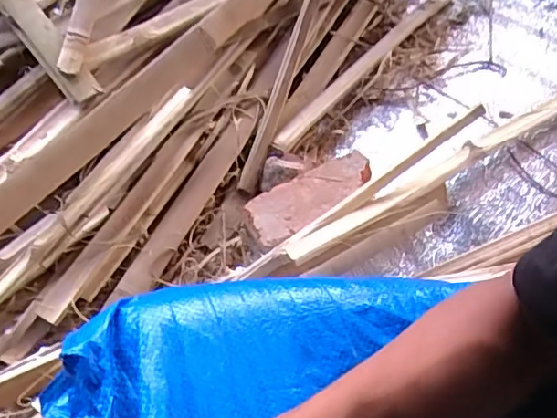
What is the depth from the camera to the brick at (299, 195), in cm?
65.7
